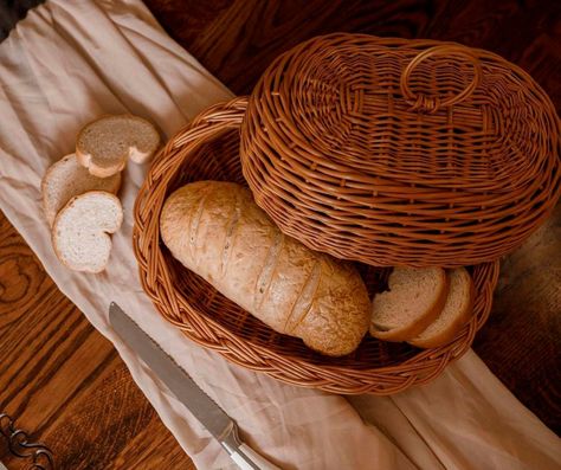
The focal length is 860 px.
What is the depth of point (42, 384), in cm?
100.2
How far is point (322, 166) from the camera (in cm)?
80.5
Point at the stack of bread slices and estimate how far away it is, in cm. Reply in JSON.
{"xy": [94, 188], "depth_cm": 103.5}
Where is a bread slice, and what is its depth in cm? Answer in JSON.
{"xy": [86, 230], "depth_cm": 100.1}
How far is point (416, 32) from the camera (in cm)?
109.1
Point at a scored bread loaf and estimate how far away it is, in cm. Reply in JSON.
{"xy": [264, 266], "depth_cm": 89.2}
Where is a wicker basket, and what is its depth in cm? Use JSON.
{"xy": [244, 329], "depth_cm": 95.7}
